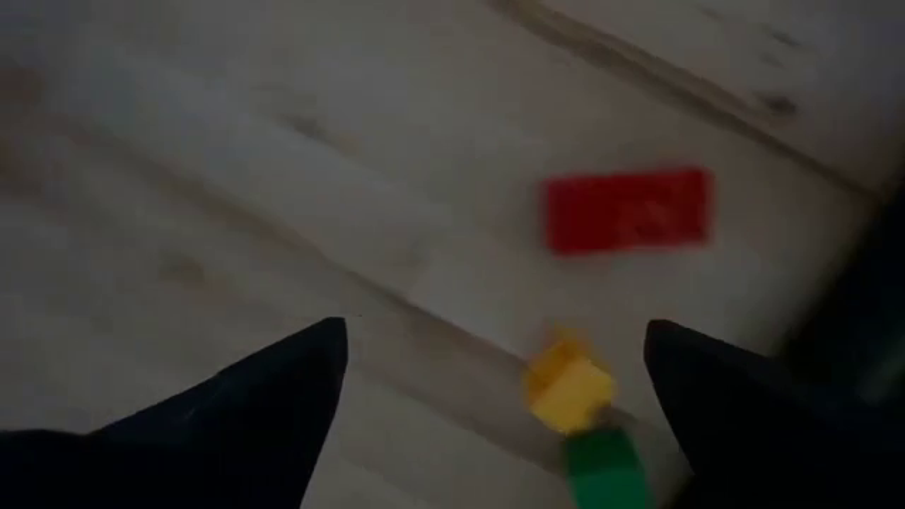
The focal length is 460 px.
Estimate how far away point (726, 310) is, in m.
0.211
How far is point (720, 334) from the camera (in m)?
0.213
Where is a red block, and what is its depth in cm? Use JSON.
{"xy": [627, 211], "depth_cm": 18.6}
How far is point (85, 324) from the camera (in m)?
0.234
